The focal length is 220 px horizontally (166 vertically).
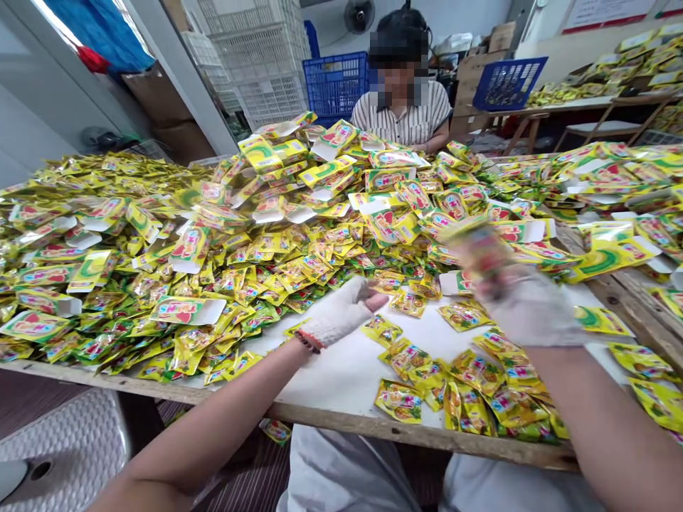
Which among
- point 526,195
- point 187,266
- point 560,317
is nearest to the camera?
point 560,317

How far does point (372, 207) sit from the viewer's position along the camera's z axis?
1.485 feet

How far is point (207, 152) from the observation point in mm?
2478

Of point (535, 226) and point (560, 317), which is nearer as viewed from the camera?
point (560, 317)

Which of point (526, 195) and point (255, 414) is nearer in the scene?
point (255, 414)

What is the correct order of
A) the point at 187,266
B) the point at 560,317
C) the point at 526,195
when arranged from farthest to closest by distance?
the point at 526,195 > the point at 187,266 > the point at 560,317

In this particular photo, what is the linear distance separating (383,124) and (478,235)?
108.5 centimetres

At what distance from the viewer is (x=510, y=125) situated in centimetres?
307.6

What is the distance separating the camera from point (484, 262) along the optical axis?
10.47 inches

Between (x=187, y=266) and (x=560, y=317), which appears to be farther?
(x=187, y=266)

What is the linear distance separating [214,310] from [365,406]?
30.3cm

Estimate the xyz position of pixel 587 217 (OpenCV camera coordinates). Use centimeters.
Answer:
(61.7, -12.9, 55.5)

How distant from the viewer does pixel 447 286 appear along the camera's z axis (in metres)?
0.417

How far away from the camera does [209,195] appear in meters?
0.504

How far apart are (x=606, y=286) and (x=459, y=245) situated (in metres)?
0.346

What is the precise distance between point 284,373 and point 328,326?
0.285ft

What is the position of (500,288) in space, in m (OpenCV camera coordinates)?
(0.197, 0.054, 0.273)

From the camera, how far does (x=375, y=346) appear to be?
349mm

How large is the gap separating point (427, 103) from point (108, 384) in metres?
1.473

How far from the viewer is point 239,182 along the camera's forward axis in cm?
52.3

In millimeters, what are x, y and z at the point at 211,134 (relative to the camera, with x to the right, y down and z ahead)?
(-1138, -1413, 1981)

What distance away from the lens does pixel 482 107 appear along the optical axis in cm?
230.6

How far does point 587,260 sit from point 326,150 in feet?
1.886
